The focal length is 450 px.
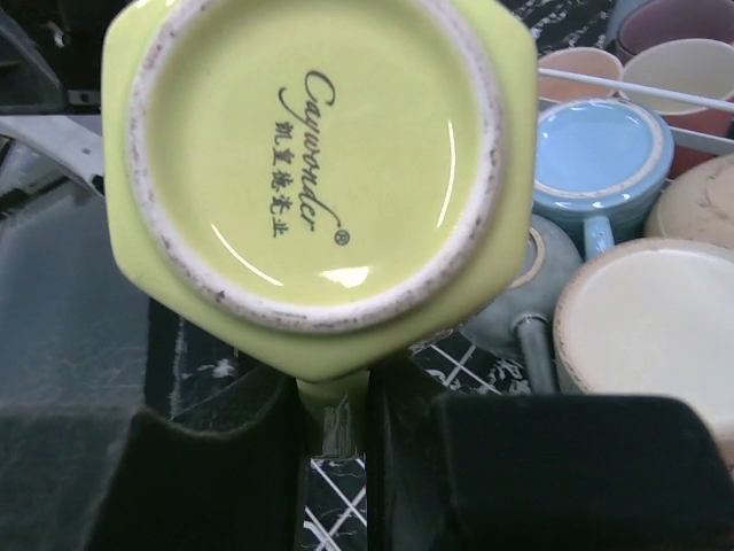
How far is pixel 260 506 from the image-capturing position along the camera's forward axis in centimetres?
6.0

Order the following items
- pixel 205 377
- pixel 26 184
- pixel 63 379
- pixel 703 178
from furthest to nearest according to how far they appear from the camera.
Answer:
pixel 26 184 > pixel 63 379 > pixel 205 377 > pixel 703 178

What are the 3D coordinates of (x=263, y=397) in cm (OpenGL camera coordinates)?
(-1.9, -2.2, -8.3)

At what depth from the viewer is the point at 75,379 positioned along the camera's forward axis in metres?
0.59

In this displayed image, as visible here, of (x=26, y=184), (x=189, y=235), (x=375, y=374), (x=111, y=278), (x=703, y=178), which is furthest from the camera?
(x=26, y=184)

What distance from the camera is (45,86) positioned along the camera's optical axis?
0.733ft

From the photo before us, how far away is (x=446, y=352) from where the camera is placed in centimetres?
40.7

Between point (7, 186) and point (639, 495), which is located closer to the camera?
point (639, 495)

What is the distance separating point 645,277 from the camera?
217 millimetres

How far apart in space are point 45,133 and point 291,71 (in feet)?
2.04

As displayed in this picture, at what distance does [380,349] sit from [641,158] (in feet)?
0.95

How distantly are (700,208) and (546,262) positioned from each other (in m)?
0.09

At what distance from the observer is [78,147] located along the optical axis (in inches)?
20.77

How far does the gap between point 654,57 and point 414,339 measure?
1.353ft

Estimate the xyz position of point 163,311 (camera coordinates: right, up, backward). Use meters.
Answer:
(-0.269, -0.042, -0.592)

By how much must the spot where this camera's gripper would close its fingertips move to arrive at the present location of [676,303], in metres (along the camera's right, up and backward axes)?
(0.150, 0.006, -0.056)

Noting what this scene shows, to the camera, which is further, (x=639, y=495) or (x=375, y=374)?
(x=375, y=374)

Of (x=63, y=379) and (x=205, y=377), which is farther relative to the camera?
(x=63, y=379)

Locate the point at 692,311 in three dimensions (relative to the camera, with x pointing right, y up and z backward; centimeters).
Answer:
(14.6, -1.4, -20.0)

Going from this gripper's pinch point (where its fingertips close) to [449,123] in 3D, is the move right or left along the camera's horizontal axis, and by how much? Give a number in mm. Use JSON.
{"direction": "right", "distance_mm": 18}

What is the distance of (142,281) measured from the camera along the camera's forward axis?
0.205 feet

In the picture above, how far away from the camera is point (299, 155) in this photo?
0.189ft

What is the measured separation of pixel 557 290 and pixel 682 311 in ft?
0.24

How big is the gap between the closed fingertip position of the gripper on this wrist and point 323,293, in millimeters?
92

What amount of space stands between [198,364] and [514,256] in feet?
1.70

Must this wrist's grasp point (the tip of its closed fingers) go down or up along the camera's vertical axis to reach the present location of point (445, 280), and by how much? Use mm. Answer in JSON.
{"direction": "up", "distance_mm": 17}

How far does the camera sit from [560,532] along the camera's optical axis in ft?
0.09
